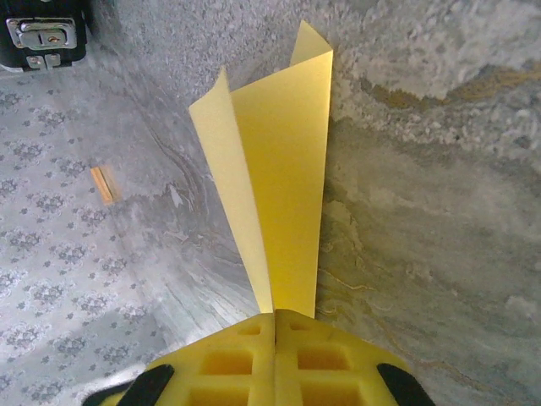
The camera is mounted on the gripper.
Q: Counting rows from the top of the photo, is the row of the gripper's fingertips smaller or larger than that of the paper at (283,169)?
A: larger
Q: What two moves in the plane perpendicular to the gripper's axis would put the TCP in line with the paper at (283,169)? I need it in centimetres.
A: 0.3 cm right, 3.5 cm up
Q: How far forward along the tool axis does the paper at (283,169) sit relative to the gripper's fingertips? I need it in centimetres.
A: ~3.5 cm
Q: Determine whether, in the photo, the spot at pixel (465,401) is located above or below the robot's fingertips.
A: below
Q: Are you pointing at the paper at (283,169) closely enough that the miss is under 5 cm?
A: yes
